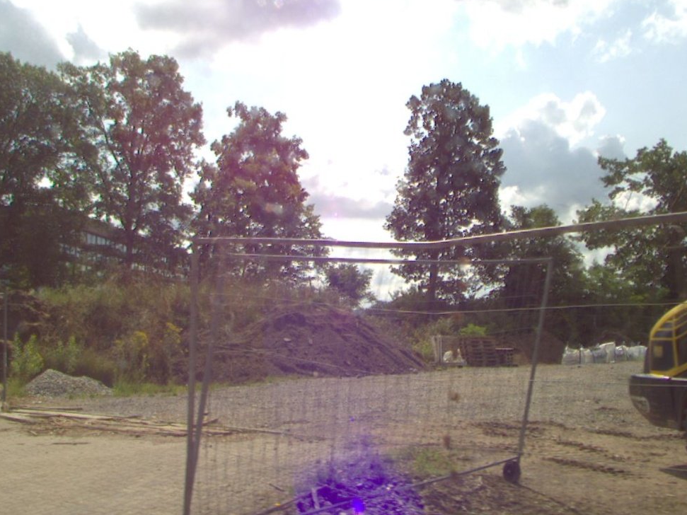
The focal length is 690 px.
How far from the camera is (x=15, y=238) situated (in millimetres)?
68716

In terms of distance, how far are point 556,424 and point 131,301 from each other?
44.5 feet

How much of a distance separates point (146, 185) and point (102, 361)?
51776 millimetres

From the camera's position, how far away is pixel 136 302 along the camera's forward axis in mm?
20371

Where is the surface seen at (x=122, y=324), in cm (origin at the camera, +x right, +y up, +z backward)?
(-614, -180, -1910)

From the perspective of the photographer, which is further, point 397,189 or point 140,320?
point 397,189

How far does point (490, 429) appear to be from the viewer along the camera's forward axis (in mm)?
9537

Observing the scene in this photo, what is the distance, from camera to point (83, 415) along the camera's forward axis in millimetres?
10873

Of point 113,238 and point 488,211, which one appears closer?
point 488,211

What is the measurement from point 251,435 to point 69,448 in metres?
2.21

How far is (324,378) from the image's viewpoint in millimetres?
18346

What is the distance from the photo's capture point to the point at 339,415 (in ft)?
33.5

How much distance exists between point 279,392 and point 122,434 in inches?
228

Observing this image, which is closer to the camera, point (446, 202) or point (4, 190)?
point (4, 190)

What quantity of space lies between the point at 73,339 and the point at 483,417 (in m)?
10.6

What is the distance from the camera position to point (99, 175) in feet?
218

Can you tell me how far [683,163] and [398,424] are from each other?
204 ft

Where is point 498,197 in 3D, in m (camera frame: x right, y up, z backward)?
(13.17, 4.80, -59.81)

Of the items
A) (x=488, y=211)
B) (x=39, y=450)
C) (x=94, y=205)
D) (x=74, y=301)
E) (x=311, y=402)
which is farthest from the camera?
(x=94, y=205)

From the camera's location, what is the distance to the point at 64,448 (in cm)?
811

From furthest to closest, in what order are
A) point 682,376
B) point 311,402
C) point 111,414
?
1. point 311,402
2. point 111,414
3. point 682,376

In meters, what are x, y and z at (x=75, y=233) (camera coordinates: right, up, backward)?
(-24.99, 2.12, -64.90)

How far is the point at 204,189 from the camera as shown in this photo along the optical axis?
225 ft
